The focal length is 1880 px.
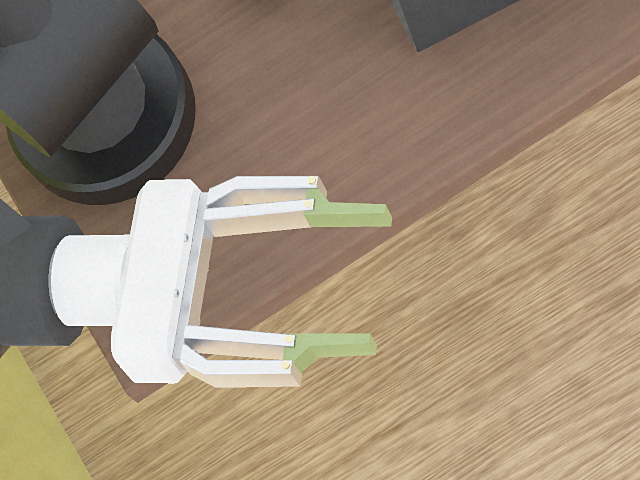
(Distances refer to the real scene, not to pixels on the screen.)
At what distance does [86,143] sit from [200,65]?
108mm

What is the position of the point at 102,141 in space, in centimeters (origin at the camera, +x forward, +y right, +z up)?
(124.6, -14.4, 6.5)

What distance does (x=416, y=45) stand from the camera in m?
1.26

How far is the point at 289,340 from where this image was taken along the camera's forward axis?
1.00m

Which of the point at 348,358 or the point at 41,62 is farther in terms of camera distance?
the point at 348,358

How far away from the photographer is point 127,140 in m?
1.26

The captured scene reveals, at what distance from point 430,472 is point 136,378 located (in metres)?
0.90

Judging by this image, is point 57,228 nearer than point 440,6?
Yes

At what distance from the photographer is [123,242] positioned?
1.05 m

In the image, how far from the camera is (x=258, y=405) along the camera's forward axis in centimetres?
195.3

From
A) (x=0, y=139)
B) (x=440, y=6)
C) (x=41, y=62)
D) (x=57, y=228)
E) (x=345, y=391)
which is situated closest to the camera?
(x=57, y=228)

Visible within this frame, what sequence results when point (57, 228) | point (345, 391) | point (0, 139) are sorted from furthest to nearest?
point (345, 391)
point (0, 139)
point (57, 228)

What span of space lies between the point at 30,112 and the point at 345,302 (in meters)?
0.87

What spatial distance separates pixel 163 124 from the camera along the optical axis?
1.25 metres

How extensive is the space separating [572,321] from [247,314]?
2.430 feet

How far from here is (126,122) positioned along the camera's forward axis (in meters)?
1.24

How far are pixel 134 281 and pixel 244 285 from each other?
8.70 inches

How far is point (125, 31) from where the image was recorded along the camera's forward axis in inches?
45.54

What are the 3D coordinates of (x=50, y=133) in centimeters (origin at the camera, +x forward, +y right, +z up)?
(115.4, -16.5, 6.5)

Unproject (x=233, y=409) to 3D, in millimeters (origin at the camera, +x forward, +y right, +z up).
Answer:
(1957, -90, -176)

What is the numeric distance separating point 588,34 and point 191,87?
0.27 m

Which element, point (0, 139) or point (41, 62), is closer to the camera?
point (41, 62)

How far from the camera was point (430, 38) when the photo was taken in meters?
1.26
